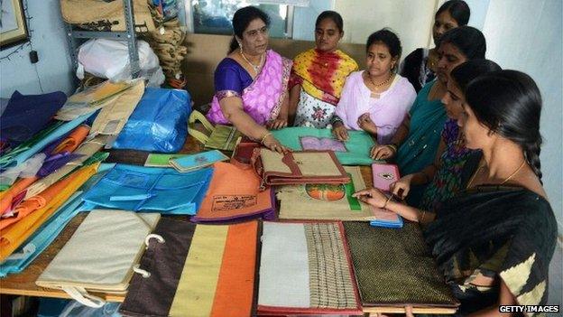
**Question:** Width across the woven mat located at [395, 267], please. [m] Digits only.
**Answer:** 0.26

**Question:** From where the camera stands, is the woven mat located at [395, 267] or the cloth bag located at [150, 190] closer?
**Answer:** woven mat

